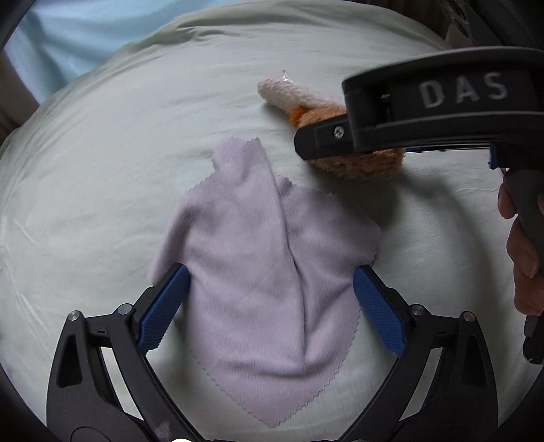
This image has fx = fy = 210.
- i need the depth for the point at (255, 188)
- Around 12.3 cm.
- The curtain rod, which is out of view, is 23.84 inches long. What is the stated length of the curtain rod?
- 23.84 inches
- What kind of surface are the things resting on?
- A pale, plain fabric cover
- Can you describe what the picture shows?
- A lilac cloth with a zigzag edge lies between two blue-tipped gripper jaws, with a fuzzy brown item behind it and a hand holding a black device at the right.
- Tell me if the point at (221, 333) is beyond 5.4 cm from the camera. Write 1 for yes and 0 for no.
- 1
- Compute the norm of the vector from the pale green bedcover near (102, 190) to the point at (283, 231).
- Close to 15.1 cm.
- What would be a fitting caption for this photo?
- A black gripper with blue pads reaches toward a crumpled lilac cloth.
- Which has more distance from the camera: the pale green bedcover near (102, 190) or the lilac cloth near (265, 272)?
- The pale green bedcover.
